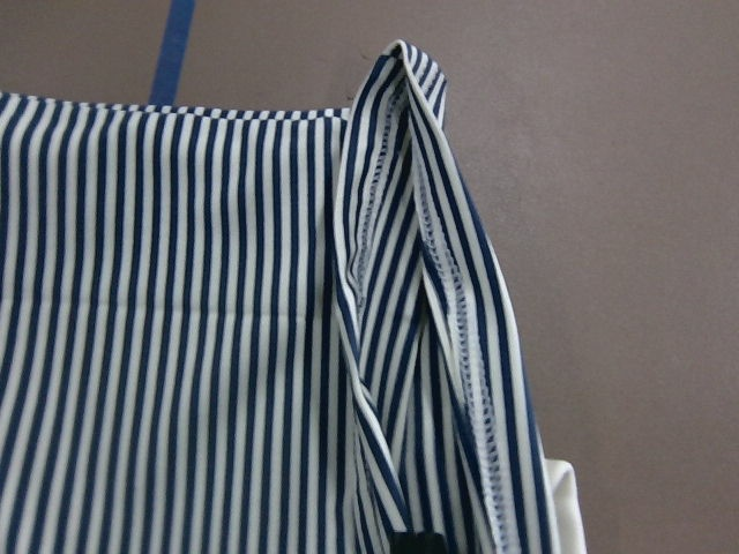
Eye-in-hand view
At what distance from the camera does the spot at <150, 406> appear in cm?
Answer:
17.5 centimetres.
Camera-to-spot at <443, 69> range in cm?
Answer:
22.9 centimetres.
What depth would a depth sensor at the camera report for the spot at <355, 214> in cm?
Answer:
19.1 centimetres.
distance camera the spot at <132, 361>
Give it in cm.
Answer:
17.8 centimetres.
What depth would a depth sensor at the camera report for the spot at <125, 346> in cm?
Answer:
17.9 centimetres.
